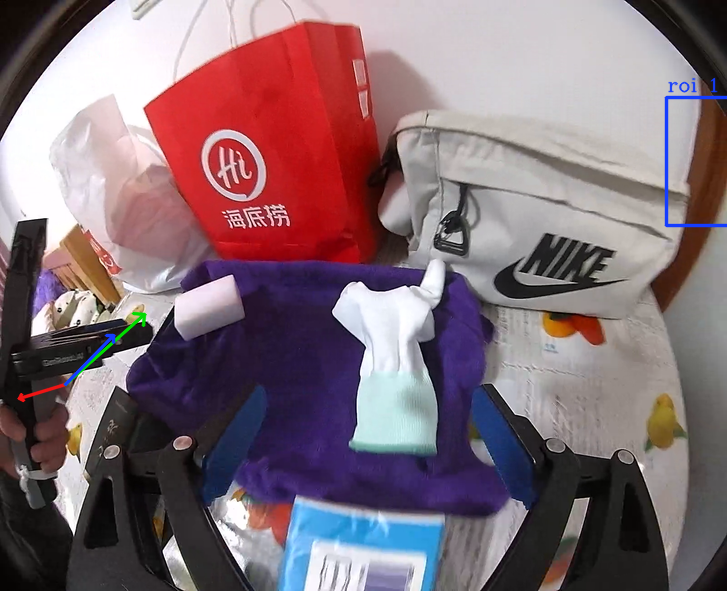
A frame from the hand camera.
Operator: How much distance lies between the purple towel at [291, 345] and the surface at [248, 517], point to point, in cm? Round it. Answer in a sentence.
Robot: The distance of the purple towel at [291, 345] from the surface at [248, 517] is about 17 cm.
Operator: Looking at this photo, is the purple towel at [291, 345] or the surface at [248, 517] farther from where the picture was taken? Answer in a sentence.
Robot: As for the purple towel at [291, 345] and the surface at [248, 517], the farther away is the purple towel at [291, 345].
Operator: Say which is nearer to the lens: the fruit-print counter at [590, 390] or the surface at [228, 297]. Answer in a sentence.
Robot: From the camera's viewpoint, the closer of the fruit-print counter at [590, 390] and the surface at [228, 297] is the fruit-print counter at [590, 390].
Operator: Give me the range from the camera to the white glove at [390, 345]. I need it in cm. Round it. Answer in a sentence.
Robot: The distance from the camera to the white glove at [390, 345] is 21 cm.
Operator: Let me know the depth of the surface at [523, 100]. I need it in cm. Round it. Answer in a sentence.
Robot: The z-distance from the camera to the surface at [523, 100] is 22 cm.
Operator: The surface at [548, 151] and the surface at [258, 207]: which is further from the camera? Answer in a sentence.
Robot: Of the surface at [548, 151] and the surface at [258, 207], the one farther from the camera is the surface at [258, 207].
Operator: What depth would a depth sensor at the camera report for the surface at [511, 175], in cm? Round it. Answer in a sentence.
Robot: The surface at [511, 175] appears at a camera distance of 18 cm.
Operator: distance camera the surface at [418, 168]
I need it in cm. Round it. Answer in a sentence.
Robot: Looking through the camera, the surface at [418, 168] is about 22 cm away.
